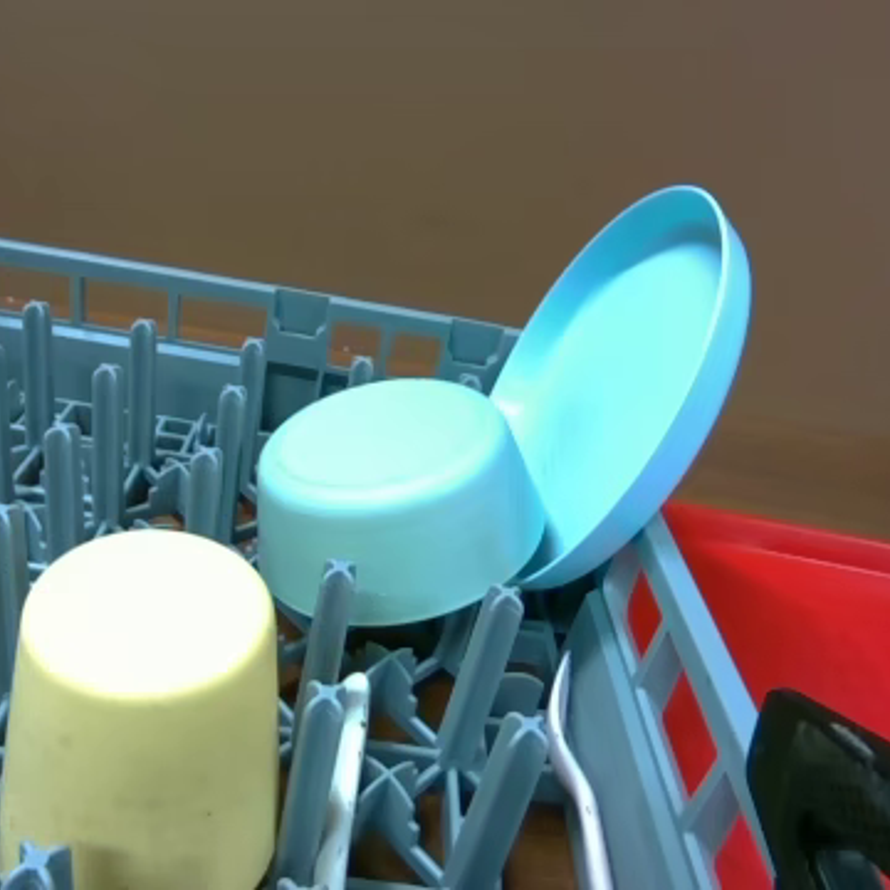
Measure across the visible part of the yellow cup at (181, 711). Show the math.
Actual size: about 5.7 cm
Opposite edges: (14, 704), (276, 716)
Apparent size = sqrt((276 - 14)^2 + (716 - 704)^2) = 262 px
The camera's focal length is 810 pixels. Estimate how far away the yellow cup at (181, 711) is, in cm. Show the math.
Depth = focal length * actual size / apparent size = 810 * 5.7 / 262 = 17.6 cm
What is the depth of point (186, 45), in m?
0.502
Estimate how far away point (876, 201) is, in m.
0.546
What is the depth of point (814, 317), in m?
0.589
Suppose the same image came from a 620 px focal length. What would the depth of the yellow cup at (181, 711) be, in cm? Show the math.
Depth = focal length * actual size / apparent size = 620 * 5.7 / 262 = 13.5 cm
